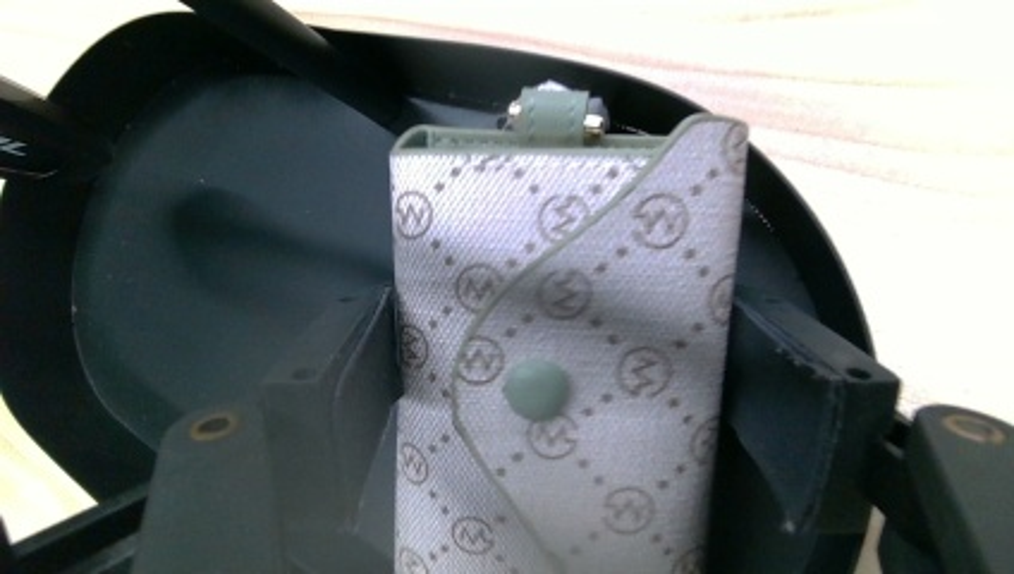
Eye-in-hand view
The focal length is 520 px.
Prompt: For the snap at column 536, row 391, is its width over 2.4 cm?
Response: No

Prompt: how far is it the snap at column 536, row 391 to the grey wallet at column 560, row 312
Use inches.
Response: Just about 0.5 in.

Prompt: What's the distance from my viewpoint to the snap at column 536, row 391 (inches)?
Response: The snap at column 536, row 391 sits about 3.2 in away.

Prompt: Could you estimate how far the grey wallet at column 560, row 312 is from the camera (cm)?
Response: 8.0 cm from the camera.

